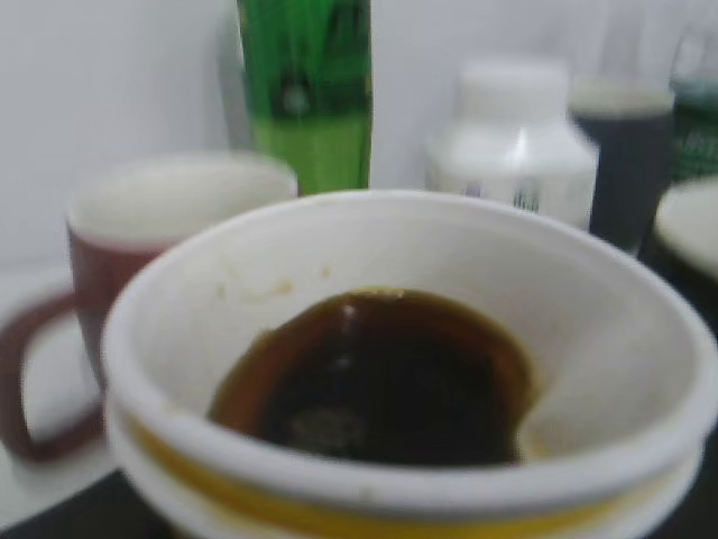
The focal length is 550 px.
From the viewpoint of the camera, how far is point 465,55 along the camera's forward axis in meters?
0.373

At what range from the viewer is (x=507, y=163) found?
18.1cm

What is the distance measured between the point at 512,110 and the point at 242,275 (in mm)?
131

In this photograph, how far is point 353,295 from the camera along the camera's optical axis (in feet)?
0.329

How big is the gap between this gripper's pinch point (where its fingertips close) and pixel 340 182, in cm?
14.7

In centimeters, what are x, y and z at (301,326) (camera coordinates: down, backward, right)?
(1.3, -9.7, -1.0)

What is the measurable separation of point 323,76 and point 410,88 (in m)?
0.144

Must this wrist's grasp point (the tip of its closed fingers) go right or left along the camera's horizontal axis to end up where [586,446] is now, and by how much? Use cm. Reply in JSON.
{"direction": "right", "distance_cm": 2.7}

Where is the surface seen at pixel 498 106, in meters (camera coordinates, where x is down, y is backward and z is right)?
(-0.049, -0.189, 0.048)

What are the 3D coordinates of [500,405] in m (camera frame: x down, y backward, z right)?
(0.026, -0.091, 0.023)

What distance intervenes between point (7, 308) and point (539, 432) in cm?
27.0

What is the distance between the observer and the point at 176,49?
0.316 meters

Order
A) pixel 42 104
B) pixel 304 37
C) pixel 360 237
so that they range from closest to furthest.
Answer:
pixel 360 237 → pixel 304 37 → pixel 42 104

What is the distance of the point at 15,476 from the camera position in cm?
18.0

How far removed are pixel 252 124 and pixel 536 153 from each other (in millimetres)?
128

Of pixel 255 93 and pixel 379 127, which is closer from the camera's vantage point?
pixel 255 93

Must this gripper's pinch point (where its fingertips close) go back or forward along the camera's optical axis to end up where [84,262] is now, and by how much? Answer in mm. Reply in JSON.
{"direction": "forward", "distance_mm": 47}

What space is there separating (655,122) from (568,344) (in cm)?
23.4

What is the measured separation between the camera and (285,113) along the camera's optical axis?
23.5cm

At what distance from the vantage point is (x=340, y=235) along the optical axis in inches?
3.77

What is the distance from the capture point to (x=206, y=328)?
0.084 m

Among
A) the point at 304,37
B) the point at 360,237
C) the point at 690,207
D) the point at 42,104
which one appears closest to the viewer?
the point at 360,237

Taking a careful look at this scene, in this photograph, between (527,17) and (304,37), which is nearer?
(304,37)

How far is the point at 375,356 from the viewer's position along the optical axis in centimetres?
9.9

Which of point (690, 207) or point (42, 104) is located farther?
point (42, 104)

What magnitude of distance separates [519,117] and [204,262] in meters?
0.136

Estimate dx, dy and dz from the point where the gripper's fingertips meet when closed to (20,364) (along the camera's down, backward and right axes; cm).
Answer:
(-0.4, -3.7, -9.8)
